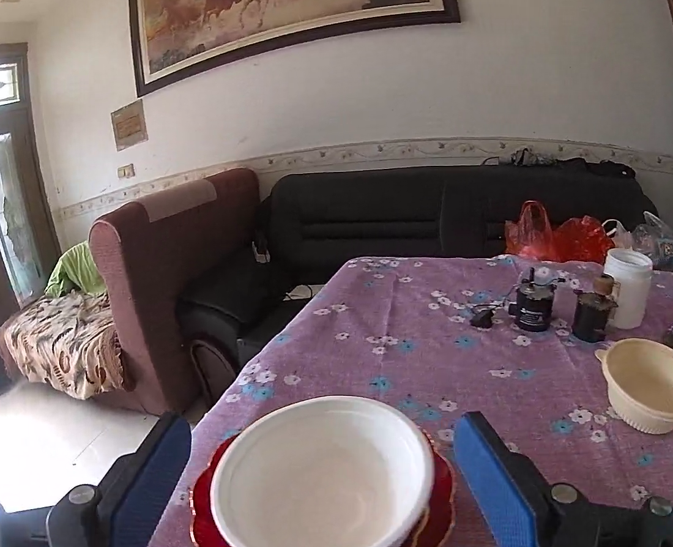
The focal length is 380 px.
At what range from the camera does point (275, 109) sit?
1.862 meters

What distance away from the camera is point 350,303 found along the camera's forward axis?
64.6cm

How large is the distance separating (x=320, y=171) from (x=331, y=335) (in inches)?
59.61

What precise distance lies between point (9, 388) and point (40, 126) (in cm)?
216.8

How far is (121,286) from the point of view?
47.69 inches

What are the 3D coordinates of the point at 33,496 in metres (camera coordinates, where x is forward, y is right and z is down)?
(0.994, -1.297, 0.912)

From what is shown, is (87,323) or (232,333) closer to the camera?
(232,333)

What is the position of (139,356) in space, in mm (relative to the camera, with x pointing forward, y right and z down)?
(1328, -784, 316)

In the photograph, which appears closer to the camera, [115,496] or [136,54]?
[115,496]

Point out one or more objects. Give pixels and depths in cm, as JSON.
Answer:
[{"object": "white bowl", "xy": [321, 487], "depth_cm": 25.5}]

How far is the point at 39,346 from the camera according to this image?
1.554m

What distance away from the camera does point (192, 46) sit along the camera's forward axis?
5.942ft

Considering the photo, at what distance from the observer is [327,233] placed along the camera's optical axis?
1.707m

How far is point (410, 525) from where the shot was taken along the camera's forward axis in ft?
0.577

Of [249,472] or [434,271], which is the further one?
[434,271]

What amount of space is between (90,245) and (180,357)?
0.596 metres

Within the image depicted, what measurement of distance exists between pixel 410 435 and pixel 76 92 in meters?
3.184

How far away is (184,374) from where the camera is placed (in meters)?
1.481
